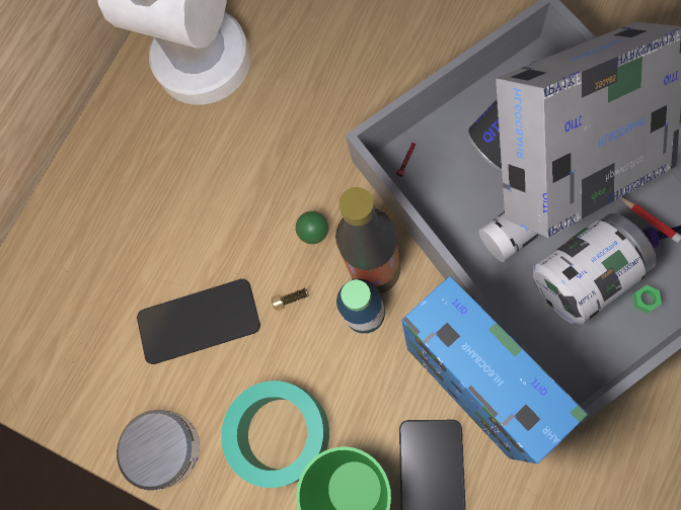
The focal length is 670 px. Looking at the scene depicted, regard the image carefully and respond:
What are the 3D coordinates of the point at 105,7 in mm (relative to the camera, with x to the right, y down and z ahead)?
(-258, -273, 749)

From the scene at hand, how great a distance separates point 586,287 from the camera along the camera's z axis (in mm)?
683

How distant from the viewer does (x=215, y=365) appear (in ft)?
2.601

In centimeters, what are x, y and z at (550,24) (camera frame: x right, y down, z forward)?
(25.7, -28.2, 81.4)

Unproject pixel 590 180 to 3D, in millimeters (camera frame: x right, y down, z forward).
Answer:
(251, -75, 668)

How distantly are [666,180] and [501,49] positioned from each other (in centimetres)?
25.2

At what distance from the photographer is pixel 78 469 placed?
1.736m

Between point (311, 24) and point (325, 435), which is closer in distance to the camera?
point (325, 435)

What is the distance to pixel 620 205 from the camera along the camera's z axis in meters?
0.781

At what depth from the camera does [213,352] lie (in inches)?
31.39

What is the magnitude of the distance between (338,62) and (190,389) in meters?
0.454

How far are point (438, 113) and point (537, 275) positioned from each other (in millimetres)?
249

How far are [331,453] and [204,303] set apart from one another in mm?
254

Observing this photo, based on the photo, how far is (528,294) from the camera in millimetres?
767

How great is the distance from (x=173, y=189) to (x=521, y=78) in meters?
0.457

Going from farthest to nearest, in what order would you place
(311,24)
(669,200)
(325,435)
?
1. (311,24)
2. (669,200)
3. (325,435)

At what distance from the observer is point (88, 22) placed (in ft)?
2.833

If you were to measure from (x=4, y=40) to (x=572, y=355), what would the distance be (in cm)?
72.0

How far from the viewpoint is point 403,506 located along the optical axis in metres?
0.717

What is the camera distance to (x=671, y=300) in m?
0.745

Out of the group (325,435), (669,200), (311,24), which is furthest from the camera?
(311,24)

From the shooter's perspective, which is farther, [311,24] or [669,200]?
[311,24]
